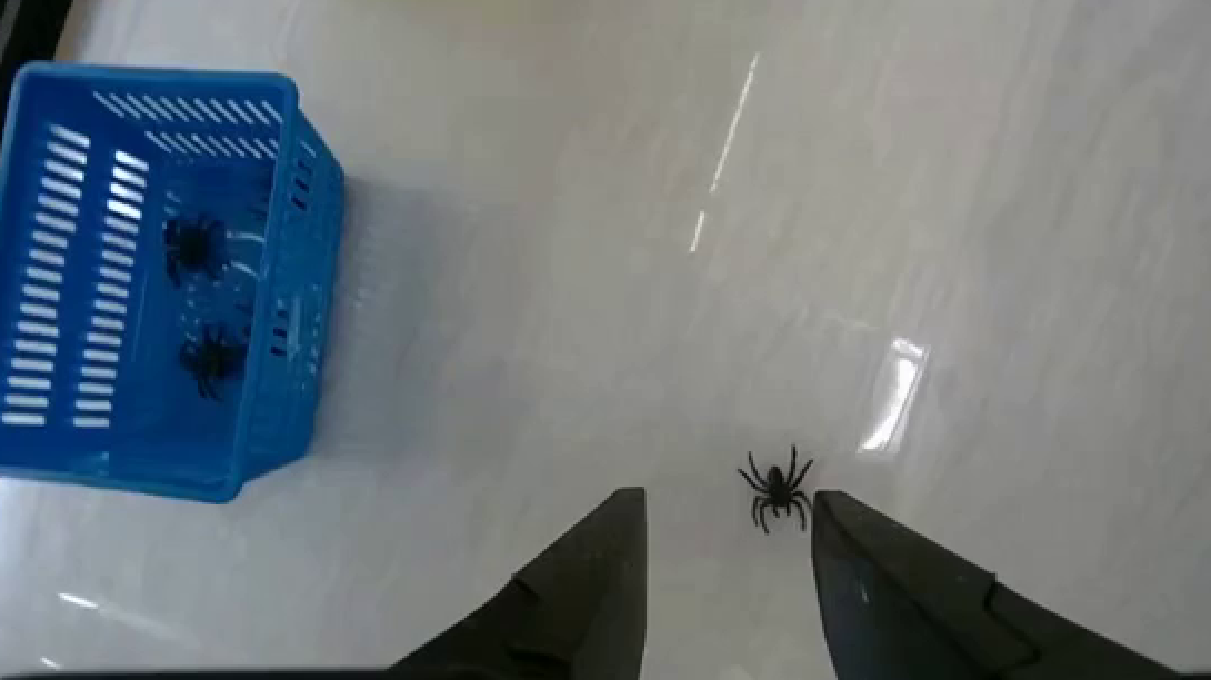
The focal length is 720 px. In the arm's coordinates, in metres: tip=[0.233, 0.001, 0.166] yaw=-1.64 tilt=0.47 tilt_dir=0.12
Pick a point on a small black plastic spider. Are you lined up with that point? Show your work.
Small black plastic spider: at (778, 487)
Going straight down, the gripper lands at: (737, 496)
Offset right in the picture: about 0.016 m
Offset up in the picture: about 0.003 m
Picture right, in the arm's axes = (cos(yaw), sin(yaw)) = (cos(-1.64), sin(-1.64)) = (-0.069, -0.998)
Picture up, in the arm's axes = (-sin(yaw), cos(yaw)) = (0.998, -0.069)
Move = offset right * picture right + offset up * picture up = 0.016 * (-0.069, -0.998) + 0.003 * (0.998, -0.069) = (0.002, -0.016) m
Target = tip + move = (0.233, 0.001) + (0.002, -0.016) = (0.235, -0.015) m
Distance to move = sqrt(0.002^2 + (-0.016)^2) = 0.016 m
Lined up (within 0.02 m)? 0.016 < 0.02, so yes
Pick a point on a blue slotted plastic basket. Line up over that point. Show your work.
Blue slotted plastic basket: at (72, 278)
Going straight down, the gripper lands at: (737, 496)
Offset right in the picture: about -0.265 m
Offset up in the picture: about 0.088 m
Picture right, in the arm's axes = (cos(yaw), sin(yaw)) = (cos(-1.64), sin(-1.64)) = (-0.069, -0.998)
Picture up, in the arm's axes = (-sin(yaw), cos(yaw)) = (0.998, -0.069)
Move = offset right * picture right + offset up * picture up = -0.265 * (-0.069, -0.998) + 0.088 * (0.998, -0.069) = (0.106, 0.258) m
Target = tip + move = (0.233, 0.001) + (0.106, 0.258) = (0.339, 0.259) m
Distance to move = sqrt(0.106^2 + 0.258^2) = 0.279 m
Already lined up (within 0.02 m)? 0.279 >= 0.02, so no
